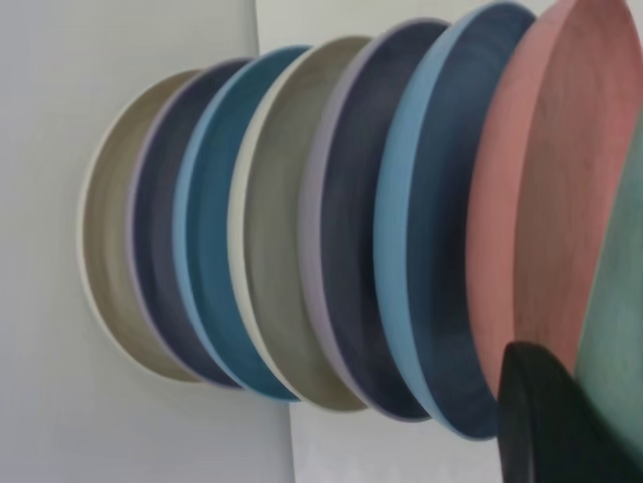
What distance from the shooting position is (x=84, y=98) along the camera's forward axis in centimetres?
37.8

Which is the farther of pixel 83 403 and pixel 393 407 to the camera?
pixel 83 403

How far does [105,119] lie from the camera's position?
1.266 ft

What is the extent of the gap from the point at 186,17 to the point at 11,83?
13.7cm

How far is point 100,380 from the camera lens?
0.38 meters

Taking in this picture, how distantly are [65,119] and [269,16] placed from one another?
0.18m

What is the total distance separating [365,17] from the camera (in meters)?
0.43

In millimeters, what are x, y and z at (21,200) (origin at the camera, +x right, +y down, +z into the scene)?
(-172, -27, 349)

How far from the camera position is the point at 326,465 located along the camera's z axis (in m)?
0.49

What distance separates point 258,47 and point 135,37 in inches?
4.25

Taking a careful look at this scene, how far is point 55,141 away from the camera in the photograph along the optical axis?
36.4cm

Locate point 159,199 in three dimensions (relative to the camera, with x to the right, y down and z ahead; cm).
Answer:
(-8.3, -2.4, 30.5)

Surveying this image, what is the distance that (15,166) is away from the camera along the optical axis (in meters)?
0.35

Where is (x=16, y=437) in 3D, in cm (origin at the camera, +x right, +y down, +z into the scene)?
(-17.3, 10.5, 34.5)

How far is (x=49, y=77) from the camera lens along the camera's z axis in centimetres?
36.4

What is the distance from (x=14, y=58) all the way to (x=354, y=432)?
336 millimetres

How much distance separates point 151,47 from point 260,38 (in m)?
0.10

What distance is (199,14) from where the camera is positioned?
1.463ft

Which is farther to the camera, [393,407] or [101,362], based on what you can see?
[101,362]
